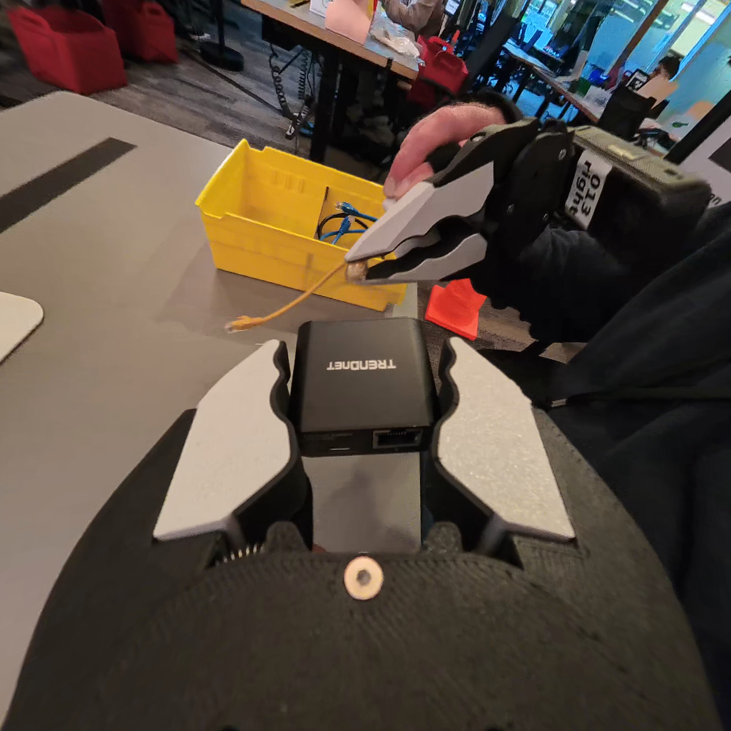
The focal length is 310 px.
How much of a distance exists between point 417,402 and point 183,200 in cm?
61.2

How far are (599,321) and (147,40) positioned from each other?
142.30 inches

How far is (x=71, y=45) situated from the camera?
170.5 centimetres

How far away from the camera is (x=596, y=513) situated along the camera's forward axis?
62 mm

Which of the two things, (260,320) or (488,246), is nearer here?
(488,246)

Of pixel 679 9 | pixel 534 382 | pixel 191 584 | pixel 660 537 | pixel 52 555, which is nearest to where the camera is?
pixel 191 584

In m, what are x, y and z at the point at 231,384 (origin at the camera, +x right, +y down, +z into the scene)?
(-0.043, 0.006, 0.098)

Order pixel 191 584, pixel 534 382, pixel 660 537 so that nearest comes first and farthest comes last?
pixel 191 584, pixel 660 537, pixel 534 382

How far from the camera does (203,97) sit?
7.678 feet

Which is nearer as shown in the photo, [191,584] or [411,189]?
[191,584]

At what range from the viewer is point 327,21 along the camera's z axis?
1.25 metres

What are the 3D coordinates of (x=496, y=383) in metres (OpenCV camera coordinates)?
(0.042, 0.006, 0.098)

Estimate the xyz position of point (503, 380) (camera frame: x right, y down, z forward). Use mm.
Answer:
(44, 5, 99)

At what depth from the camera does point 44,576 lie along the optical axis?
23.2cm

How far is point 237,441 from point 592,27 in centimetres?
623.0

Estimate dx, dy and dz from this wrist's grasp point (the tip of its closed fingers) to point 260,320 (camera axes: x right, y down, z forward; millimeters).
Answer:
(-115, -39, 193)

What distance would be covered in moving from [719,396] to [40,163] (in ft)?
2.85

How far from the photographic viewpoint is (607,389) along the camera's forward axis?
1.006ft

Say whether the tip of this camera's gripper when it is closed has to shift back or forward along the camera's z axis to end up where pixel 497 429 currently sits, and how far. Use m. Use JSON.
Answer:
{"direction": "back", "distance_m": 0.062}

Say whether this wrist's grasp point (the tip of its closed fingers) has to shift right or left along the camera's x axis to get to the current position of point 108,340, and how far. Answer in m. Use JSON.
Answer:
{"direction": "left", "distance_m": 0.293}

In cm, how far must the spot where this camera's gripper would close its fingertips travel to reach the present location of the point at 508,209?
14.5

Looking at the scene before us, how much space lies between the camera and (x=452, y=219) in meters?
0.22

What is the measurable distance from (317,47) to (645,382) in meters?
1.84

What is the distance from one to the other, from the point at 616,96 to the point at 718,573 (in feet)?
9.22

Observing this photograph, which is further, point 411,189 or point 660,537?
point 660,537

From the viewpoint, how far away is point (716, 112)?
44.6 centimetres

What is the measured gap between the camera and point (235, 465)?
0.07 metres
